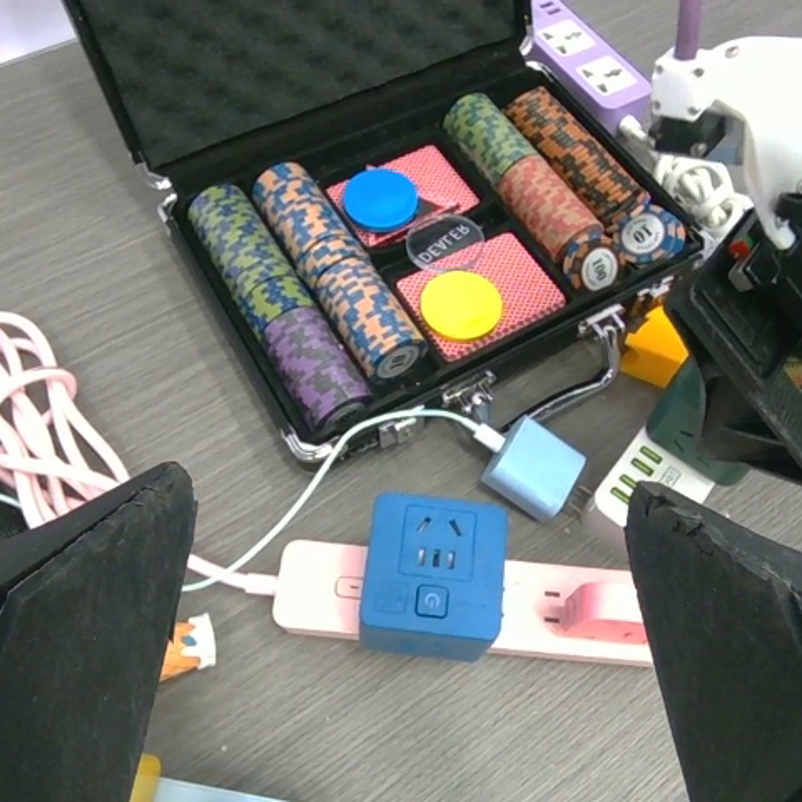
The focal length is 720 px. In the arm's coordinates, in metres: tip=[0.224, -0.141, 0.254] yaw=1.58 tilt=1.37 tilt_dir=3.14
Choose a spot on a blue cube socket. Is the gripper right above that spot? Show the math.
Blue cube socket: at (433, 577)
Where the gripper would land: (397, 646)
Error right in the image ~ 0.014 m
Error up in the image ~ 0.025 m
Image right, in the arm's axes = (cos(yaw), sin(yaw)) = (cos(1.58), sin(1.58)) = (-0.009, 1.000)
Image up, in the arm's axes = (-sin(yaw), cos(yaw)) = (-1.000, -0.009)
Move = error right * image right + error up * image up = 0.014 * (-0.009, 1.000) + 0.025 * (-1.000, -0.009) = (-0.025, 0.014) m
New position = tip + move = (0.224, -0.141) + (-0.025, 0.014) = (0.199, -0.127) m
Distance to move = sqrt((-0.025)**2 + 0.014**2) = 0.029 m
Lined up (within 0.02 m)? 0.029 >= 0.02, so no
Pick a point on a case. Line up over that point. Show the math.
Case: at (319, 84)
Where the gripper would land: (397, 646)
Error right in the image ~ -0.058 m
Error up in the image ~ 0.364 m
Image right, in the arm's axes = (cos(yaw), sin(yaw)) = (cos(1.58), sin(1.58)) = (-0.009, 1.000)
Image up, in the arm's axes = (-sin(yaw), cos(yaw)) = (-1.000, -0.009)
Move = error right * image right + error up * image up = -0.058 * (-0.009, 1.000) + 0.364 * (-1.000, -0.009) = (-0.363, -0.061) m
New position = tip + move = (0.224, -0.141) + (-0.363, -0.061) = (-0.139, -0.202) m
Distance to move = sqrt((-0.363)**2 + (-0.061)**2) = 0.368 m
Lined up to begin with (within 0.02 m)? 0.368 >= 0.02, so no
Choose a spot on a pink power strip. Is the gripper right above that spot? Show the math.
Pink power strip: at (570, 605)
Where the gripper would land: (397, 646)
Error right in the image ~ 0.080 m
Error up in the image ~ 0.020 m
Image right, in the arm's axes = (cos(yaw), sin(yaw)) = (cos(1.58), sin(1.58)) = (-0.009, 1.000)
Image up, in the arm's axes = (-sin(yaw), cos(yaw)) = (-1.000, -0.009)
Move = error right * image right + error up * image up = 0.080 * (-0.009, 1.000) + 0.020 * (-1.000, -0.009) = (-0.021, 0.080) m
New position = tip + move = (0.224, -0.141) + (-0.021, 0.080) = (0.203, -0.061) m
Distance to move = sqrt((-0.021)**2 + 0.080**2) = 0.083 m
Lined up (within 0.02 m)? 0.083 >= 0.02, so no
